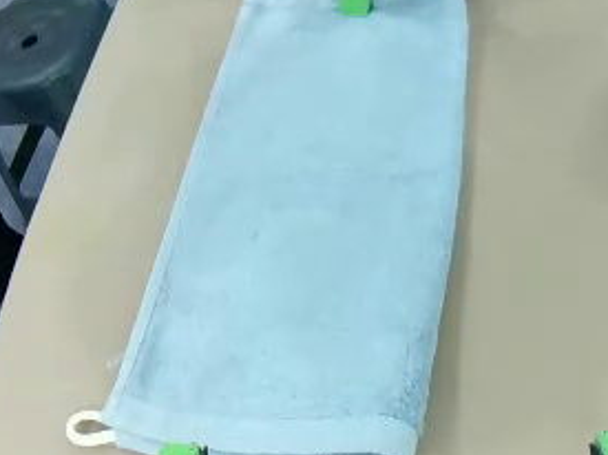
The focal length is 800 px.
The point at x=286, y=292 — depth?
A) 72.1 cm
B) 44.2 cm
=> B
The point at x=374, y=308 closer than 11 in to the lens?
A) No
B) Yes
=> A
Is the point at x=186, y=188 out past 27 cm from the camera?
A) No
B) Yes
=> B
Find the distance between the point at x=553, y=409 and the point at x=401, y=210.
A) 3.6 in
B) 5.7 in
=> B
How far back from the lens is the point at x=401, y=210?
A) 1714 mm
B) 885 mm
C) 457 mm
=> C
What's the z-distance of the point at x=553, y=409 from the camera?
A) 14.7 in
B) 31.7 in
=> A
